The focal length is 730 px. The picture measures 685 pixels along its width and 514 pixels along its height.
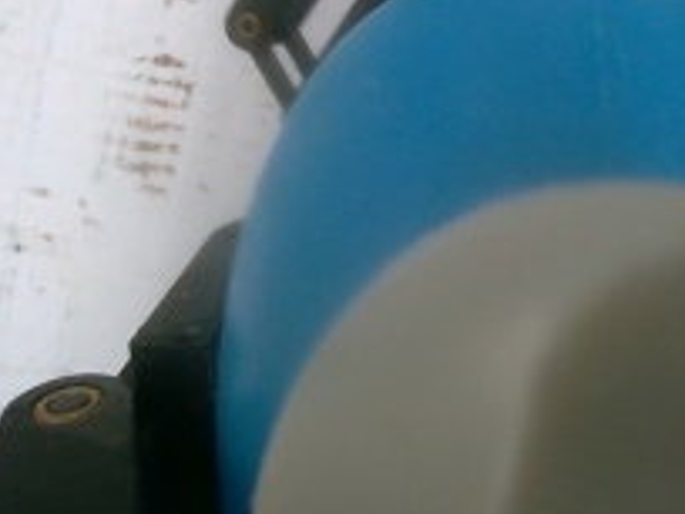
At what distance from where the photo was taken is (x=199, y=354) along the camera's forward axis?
0.294 ft

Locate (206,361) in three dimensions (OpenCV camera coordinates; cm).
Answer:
(-1.6, 1.2, 9.0)

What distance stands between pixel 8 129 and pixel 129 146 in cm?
6.4

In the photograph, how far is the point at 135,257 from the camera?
1.285ft

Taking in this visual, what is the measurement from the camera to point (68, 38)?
0.38 meters

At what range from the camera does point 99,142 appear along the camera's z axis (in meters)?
0.39

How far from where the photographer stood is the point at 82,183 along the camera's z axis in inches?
15.38

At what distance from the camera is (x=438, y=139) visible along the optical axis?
0.07 m

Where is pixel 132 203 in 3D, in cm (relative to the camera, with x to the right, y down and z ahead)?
(-10.8, -2.8, 38.9)

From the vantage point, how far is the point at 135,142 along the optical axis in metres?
0.39

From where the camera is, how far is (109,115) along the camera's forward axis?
38.6 centimetres

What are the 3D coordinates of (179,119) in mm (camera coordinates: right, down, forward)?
(-83, -71, 382)

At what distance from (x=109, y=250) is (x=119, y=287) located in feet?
0.07

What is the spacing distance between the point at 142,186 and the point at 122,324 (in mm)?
73

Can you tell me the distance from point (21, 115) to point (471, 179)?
0.37 meters

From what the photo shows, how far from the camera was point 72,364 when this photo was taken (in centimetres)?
40.1
